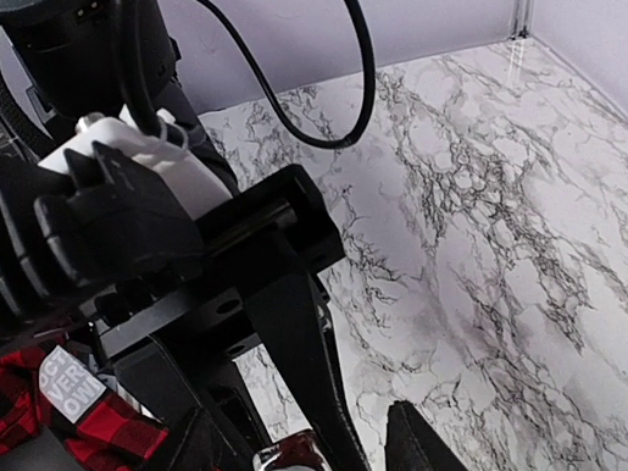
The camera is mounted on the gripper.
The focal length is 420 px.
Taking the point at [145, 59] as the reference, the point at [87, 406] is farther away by 20.9cm.
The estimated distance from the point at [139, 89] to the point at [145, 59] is 7.9cm.
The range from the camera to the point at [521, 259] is 43.5cm.
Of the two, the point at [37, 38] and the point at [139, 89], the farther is the point at [37, 38].
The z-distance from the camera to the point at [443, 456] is 7.0cm.
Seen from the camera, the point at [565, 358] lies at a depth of 36.2cm.
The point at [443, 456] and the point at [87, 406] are 38.3cm apart.
